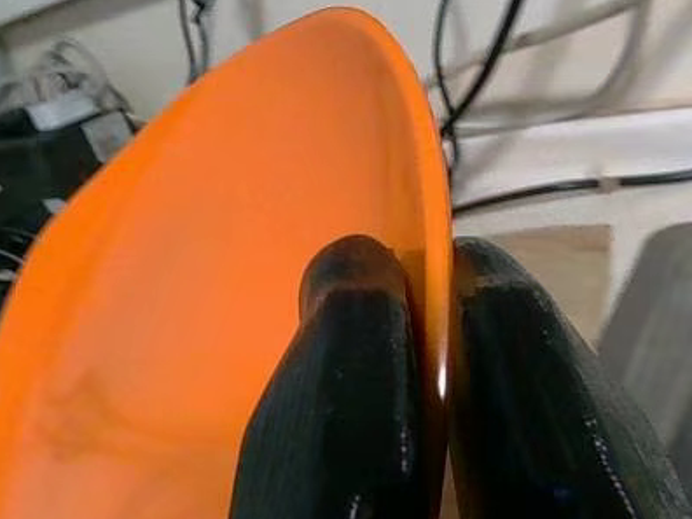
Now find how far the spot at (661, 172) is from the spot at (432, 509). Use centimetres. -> 36.8cm
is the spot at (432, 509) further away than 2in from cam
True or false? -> True
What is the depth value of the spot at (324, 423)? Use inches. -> 2.4in
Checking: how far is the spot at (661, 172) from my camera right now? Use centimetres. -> 38.5cm
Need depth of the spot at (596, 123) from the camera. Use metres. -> 0.409m
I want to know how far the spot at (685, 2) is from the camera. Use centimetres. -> 35.0cm
